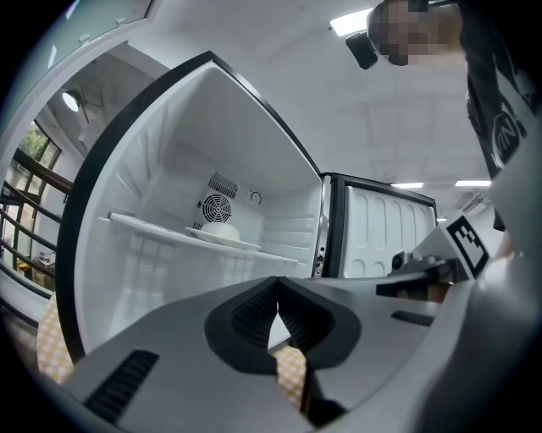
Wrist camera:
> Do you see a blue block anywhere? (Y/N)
N
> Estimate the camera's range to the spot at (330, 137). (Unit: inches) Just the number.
99.8
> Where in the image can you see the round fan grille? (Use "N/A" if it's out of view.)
(218, 208)
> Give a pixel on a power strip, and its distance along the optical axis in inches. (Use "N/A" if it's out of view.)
N/A
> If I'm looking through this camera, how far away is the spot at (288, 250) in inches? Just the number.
13.6
